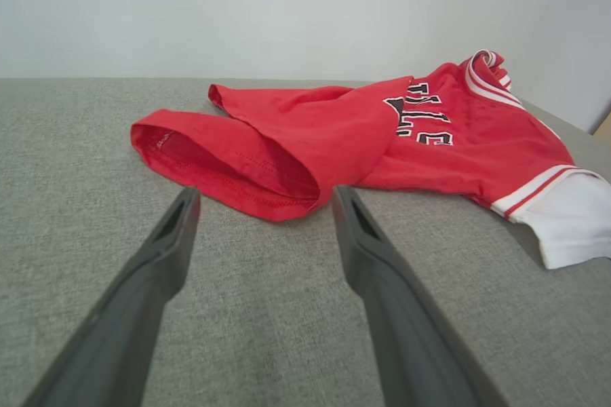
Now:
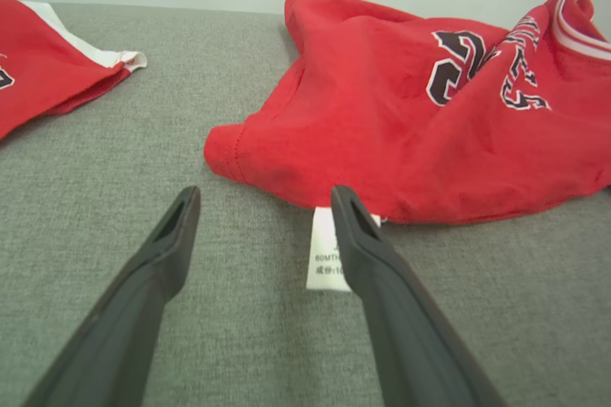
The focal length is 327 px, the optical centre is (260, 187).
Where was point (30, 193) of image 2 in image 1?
out of view
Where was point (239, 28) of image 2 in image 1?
[81, 108]
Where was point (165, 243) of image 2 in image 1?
on the gripper
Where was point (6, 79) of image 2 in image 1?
out of view
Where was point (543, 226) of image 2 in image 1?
hidden
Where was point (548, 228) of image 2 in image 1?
hidden
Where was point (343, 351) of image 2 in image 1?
out of view
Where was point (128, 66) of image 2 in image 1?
out of view
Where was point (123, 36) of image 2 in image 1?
out of view
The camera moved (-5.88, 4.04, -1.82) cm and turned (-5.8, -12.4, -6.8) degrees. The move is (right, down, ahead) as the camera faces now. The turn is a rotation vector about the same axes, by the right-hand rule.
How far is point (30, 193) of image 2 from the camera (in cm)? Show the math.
Same point in image 1: out of view, so can't triangulate
Depth by eye ~ 15.1 cm
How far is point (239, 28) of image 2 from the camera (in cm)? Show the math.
Same point in image 1: (81, 108)
Lens distortion: small
Without the rotation = (81, 108) rotated by (5.8, 12.4, 6.8) degrees = (172, 65)
Shift in x = 172 - 239 = -67 px
Pixels from centre = 172 - 260 = -88 px
Depth = (focal length * move right - pixels from centre * move ahead) / shift = (327 * (-5.88) - (-88) * (-1.82)) / (-67) = (-1922.76 - 160.16) / (-67) = -2082.92 / (-67) = 31.1 cm
